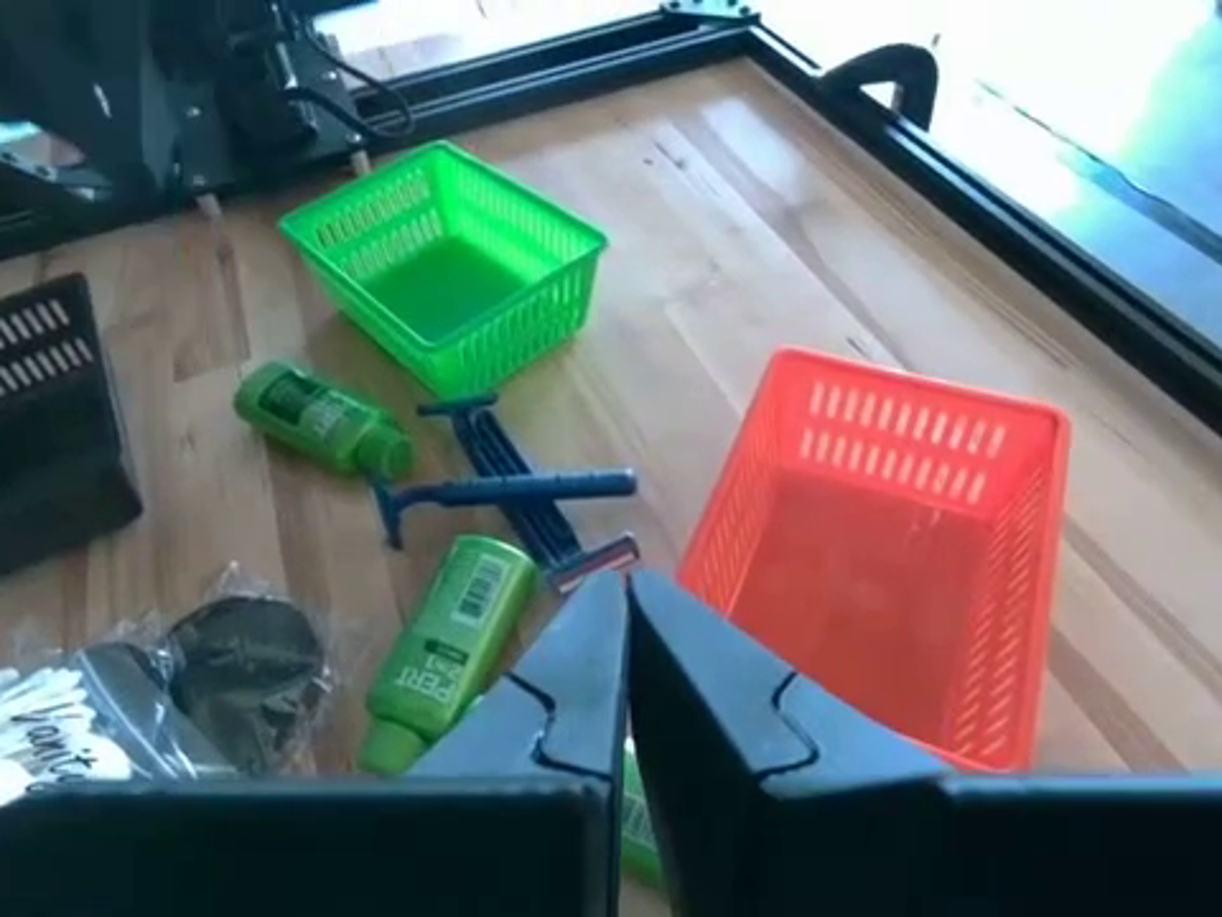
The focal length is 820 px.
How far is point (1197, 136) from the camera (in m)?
2.000
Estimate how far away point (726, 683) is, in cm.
7.2
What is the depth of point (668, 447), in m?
0.386
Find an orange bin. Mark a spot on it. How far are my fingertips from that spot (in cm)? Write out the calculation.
Where the fingertips would meet: pixel (636, 595), depth ≈ 10.9 cm
Orange bin: pixel (884, 551), depth ≈ 33.7 cm
Forward = object depth − fingertip depth = 33.7 − 10.9 = 22.8 cm
Right of the fingertips ≈ 12.4 cm
Down from the fingertips ≈ 2.1 cm
Straight-line distance = √(forward² + right² + down²) = √(22.8² + 12.4² + 2.1²) = 26.0 cm
